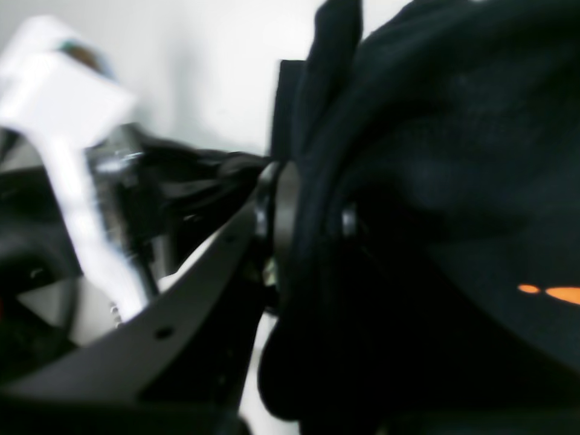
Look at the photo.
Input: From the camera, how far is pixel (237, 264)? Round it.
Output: 0.08 meters.
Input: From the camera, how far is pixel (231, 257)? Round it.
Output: 0.08 meters.
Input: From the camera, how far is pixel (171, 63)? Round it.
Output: 0.28 meters.
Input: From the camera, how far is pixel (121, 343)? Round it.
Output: 0.06 meters.
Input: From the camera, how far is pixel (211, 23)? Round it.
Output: 0.26 meters.
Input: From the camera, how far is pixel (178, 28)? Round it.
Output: 0.27 meters.
